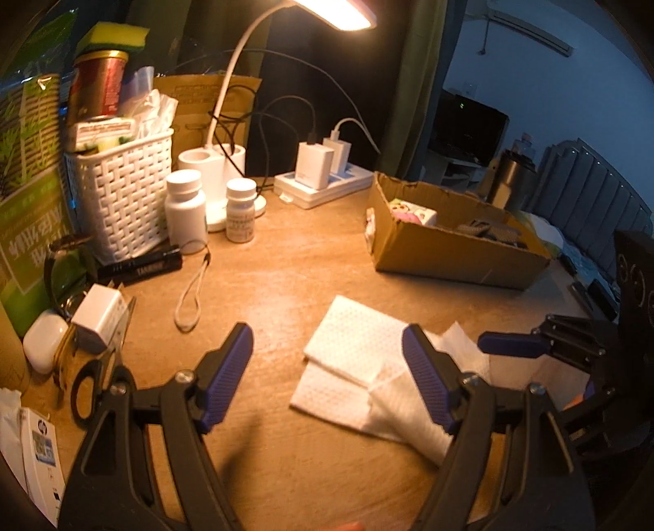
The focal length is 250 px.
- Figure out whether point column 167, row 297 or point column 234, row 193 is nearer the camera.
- Point column 167, row 297.
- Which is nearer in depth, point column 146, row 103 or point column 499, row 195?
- Point column 146, row 103.
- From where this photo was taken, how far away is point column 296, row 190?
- Approx. 33.4 cm.
